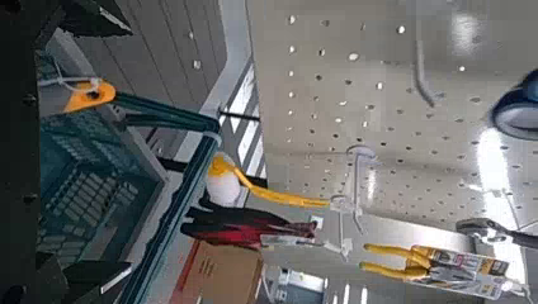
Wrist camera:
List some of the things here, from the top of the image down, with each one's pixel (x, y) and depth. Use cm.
1. dark blue round object: [515, 115]; 17.1 cm
2. green plastic basket: [89, 179]; 37.8 cm
3. yellow and white brush: [223, 180]; 32.2 cm
4. yellow handled pliers: [419, 266]; 42.0 cm
5. cardboard box: [213, 274]; 259.3 cm

